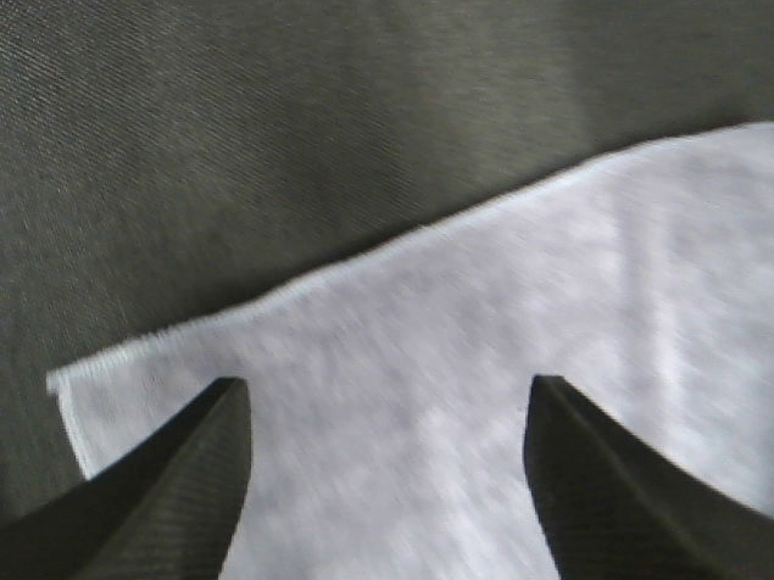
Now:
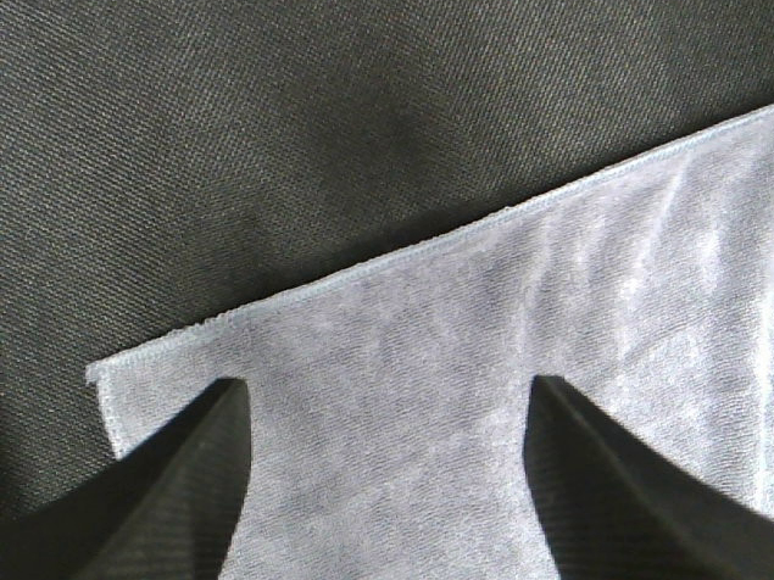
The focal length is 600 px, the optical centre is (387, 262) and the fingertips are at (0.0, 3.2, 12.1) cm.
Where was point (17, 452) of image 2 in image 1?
out of view
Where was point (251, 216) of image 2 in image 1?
[215, 234]
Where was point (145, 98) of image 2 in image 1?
[119, 126]
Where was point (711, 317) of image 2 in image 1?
[621, 326]
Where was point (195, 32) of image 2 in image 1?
[165, 70]
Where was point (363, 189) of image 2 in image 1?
[317, 210]
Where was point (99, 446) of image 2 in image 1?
[60, 450]
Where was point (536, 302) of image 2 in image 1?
[466, 312]
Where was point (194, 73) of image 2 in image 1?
[163, 106]
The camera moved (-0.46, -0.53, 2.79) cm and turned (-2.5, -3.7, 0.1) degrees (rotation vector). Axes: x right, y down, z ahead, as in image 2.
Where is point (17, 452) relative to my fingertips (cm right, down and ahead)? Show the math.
In image 1: out of view, so can't triangulate
Estimated depth ≈ 20.7 cm
Right of the camera ≈ -12.6 cm
Down from the camera ≈ 6.5 cm
Offset = (right, down, depth) - fingertips = (-12.6, 6.5, 20.7) - (0.0, 3.2, 12.1) = (-12.6, 3.3, 8.6) cm
Would closing now pinch that exact spot? no
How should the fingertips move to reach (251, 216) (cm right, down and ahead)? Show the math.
In image 1: (215, 234)
Lens distortion: small
Corrected for the turn = (215, 234) rotated by (2.5, 3.7, -0.1) degrees = (256, 209)
Disparity in y = 209 - 216 = -7 px, too small to triangulate
Estimated depth ≈ 21.5 cm
Right of the camera = (x - centre x) × depth / focal length = (251 - 387) × 21.5 / 600 = -4.9 cm
Down from the camera = (y - centre y) × depth / focal length = (216 - 262) × 21.5 / 600 = -1.6 cm
Offset = (right, down, depth) - fingertips = (-4.9, -1.6, 21.5) - (0.0, 3.2, 12.1) = (-4.9, -4.8, 9.4) cm
Would closing now pinch that exact spot? no
